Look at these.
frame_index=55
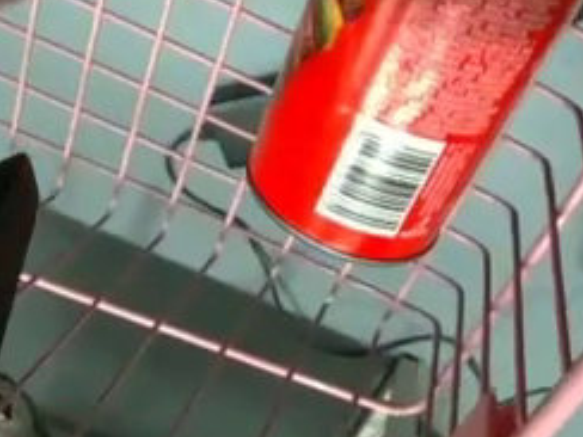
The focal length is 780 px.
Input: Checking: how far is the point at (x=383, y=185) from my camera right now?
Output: Seen from the camera, the point at (x=383, y=185) lies at a depth of 22.6cm.
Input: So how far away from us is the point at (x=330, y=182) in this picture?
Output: The point at (x=330, y=182) is at a depth of 22.8cm.
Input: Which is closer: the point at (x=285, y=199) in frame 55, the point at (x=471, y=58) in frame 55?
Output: In the depth comparison of the point at (x=285, y=199) in frame 55 and the point at (x=471, y=58) in frame 55, the closer one is the point at (x=471, y=58) in frame 55.
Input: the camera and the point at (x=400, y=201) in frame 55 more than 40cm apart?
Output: No.
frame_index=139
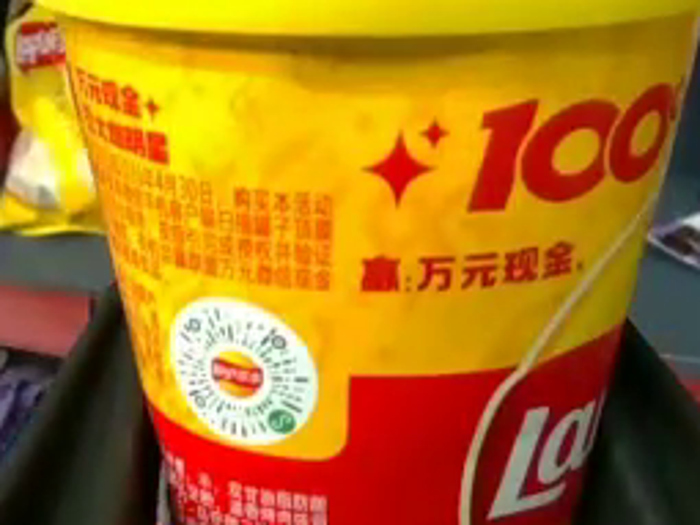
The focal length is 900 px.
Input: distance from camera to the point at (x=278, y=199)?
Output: The camera sees the point at (x=278, y=199) at a depth of 6.6cm.
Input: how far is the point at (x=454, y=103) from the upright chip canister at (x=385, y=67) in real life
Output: The estimated distance from the point at (x=454, y=103) to the upright chip canister at (x=385, y=67) is 0.5cm.
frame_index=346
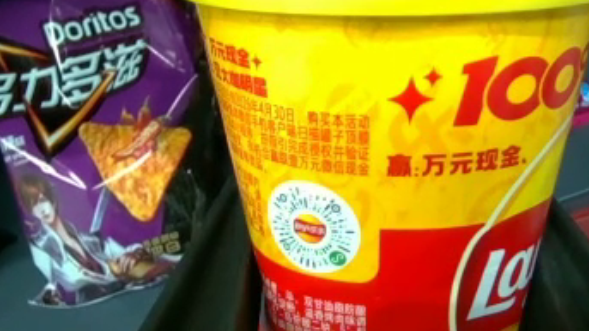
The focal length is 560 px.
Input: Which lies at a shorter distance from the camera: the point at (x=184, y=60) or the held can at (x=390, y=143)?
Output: The nearer to the camera, of the point at (x=184, y=60) and the held can at (x=390, y=143), is the held can at (x=390, y=143).
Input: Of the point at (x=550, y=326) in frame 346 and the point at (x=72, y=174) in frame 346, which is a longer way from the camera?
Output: Of the point at (x=550, y=326) in frame 346 and the point at (x=72, y=174) in frame 346, the more distant from the viewpoint is the point at (x=72, y=174) in frame 346.
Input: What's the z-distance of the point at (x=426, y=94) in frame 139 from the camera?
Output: In camera coordinates, the point at (x=426, y=94) in frame 139 has a depth of 6.2cm.
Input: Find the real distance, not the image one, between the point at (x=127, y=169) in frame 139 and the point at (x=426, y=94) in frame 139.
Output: A straight line from the point at (x=127, y=169) in frame 139 to the point at (x=426, y=94) in frame 139 would be 2.5cm long.
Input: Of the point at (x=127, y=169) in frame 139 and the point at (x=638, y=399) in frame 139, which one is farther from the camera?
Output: Of the point at (x=638, y=399) in frame 139 and the point at (x=127, y=169) in frame 139, the more remote from the camera is the point at (x=638, y=399) in frame 139.
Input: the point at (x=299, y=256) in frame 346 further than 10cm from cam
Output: No.
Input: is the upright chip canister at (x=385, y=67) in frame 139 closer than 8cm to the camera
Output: Yes.
